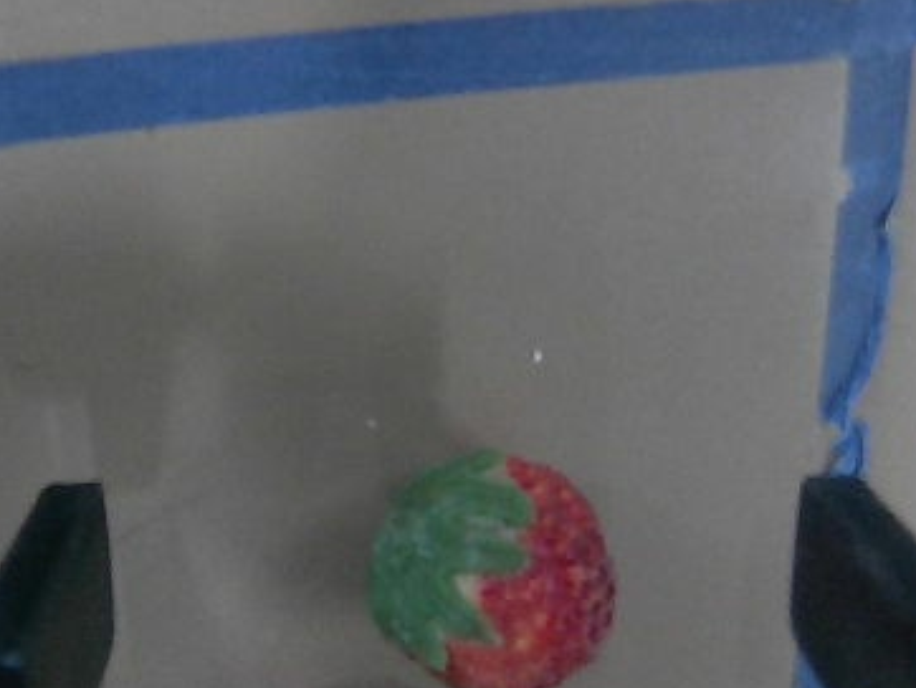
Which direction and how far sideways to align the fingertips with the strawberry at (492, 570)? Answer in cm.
Right by 0.5 cm
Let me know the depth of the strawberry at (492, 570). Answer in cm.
14.8 cm
